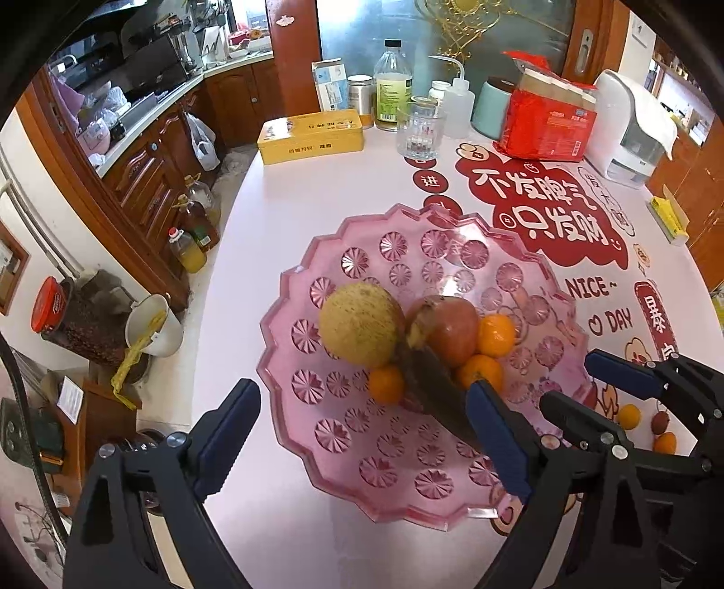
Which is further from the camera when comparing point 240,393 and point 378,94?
point 378,94

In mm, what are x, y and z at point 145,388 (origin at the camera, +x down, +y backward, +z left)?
(373, -961, 991)

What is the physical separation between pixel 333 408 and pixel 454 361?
104 mm

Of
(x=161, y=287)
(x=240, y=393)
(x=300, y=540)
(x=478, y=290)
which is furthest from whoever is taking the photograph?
(x=161, y=287)

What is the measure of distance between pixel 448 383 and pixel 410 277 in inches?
4.82

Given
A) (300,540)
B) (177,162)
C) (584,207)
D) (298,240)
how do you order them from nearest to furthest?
(300,540) → (298,240) → (584,207) → (177,162)

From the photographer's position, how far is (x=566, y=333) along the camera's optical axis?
202mm

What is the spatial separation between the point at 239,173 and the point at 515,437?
1958 millimetres

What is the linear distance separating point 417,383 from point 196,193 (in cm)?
150.2

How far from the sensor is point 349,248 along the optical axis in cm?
25.9

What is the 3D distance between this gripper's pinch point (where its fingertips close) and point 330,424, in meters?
0.087

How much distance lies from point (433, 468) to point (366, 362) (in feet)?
0.327

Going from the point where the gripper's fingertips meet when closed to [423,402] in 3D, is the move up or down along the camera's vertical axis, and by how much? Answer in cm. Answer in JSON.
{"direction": "down", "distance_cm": 3.5}

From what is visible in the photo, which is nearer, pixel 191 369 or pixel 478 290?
pixel 478 290

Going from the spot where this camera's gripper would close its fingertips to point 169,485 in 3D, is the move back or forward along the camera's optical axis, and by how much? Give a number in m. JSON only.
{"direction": "back", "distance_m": 0.082}

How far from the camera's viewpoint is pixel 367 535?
18.3 centimetres

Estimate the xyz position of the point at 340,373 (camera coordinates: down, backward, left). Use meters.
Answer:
(0.056, -0.234, 0.017)

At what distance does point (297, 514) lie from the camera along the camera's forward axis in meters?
0.193

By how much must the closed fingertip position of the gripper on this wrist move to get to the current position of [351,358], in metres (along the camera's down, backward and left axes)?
(0.001, -0.067, 0.006)

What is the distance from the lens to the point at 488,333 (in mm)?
223

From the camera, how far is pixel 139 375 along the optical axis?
37.15 inches

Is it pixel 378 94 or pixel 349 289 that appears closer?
pixel 349 289

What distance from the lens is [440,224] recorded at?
0.265 m

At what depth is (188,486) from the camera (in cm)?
5.1

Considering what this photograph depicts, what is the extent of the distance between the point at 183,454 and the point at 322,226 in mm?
321

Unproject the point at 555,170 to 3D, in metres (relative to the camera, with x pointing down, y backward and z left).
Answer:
(-0.296, -0.437, -0.421)

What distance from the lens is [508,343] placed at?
220 millimetres
